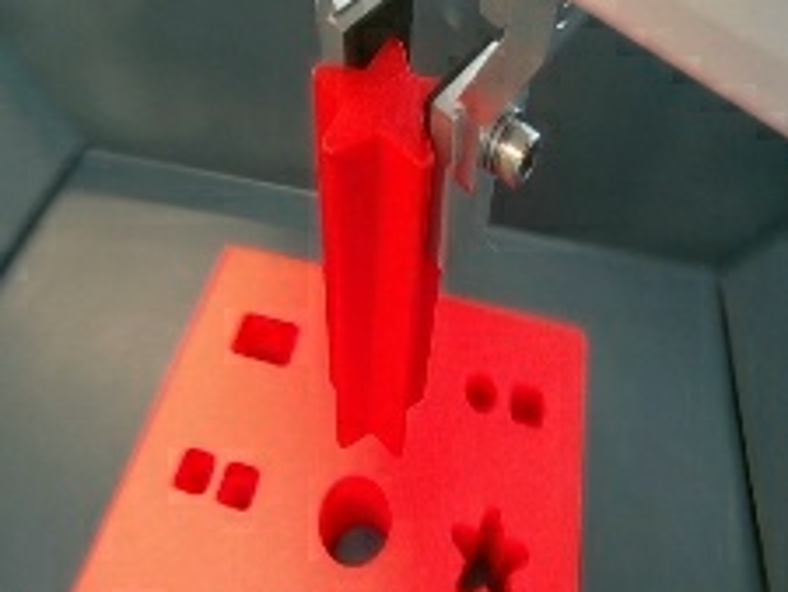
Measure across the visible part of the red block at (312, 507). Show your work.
Real size: about 23.3 cm
Opposite edges: (113, 502), (579, 515)
Size in pixels = sqrt((579 - 113)^2 + (515 - 502)^2) = 466 px
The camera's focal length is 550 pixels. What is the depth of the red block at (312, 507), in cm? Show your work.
Depth = focal length * real size / size in pixels = 550 * 23.3 / 466 = 27.5 cm
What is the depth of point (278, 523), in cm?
26.9
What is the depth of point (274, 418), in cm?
29.7
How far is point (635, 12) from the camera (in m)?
0.069
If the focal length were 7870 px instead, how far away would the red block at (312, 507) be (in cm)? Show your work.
Depth = focal length * real size / size in pixels = 7870 * 23.3 / 466 = 393.5 cm
